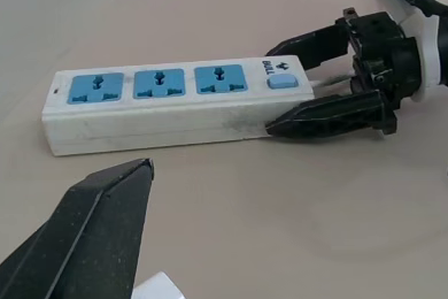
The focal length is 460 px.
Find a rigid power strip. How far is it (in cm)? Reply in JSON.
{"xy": [207, 101], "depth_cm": 29.6}
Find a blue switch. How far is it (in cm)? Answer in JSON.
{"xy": [278, 81], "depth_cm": 31.2}
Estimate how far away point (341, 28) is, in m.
0.342
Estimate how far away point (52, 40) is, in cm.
42.1
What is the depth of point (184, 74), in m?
0.319
